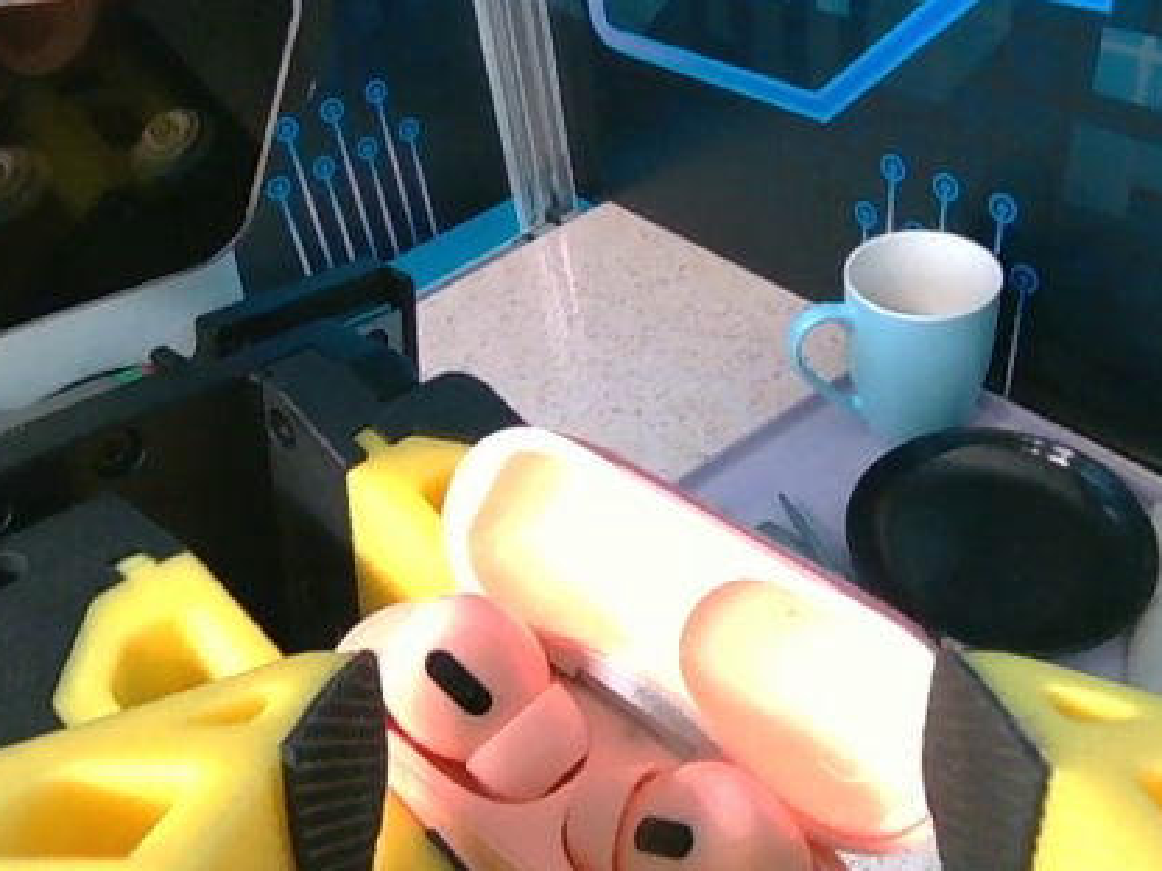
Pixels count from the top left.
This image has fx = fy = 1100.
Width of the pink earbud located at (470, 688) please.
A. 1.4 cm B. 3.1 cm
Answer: A.
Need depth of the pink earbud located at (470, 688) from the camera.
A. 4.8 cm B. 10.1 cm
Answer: B.
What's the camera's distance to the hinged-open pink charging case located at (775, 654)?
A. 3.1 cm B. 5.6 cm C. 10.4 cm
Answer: C.
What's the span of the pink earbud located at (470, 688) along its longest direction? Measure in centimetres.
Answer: 2.1 cm
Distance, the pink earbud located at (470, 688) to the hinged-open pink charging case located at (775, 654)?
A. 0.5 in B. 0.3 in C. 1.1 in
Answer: C.
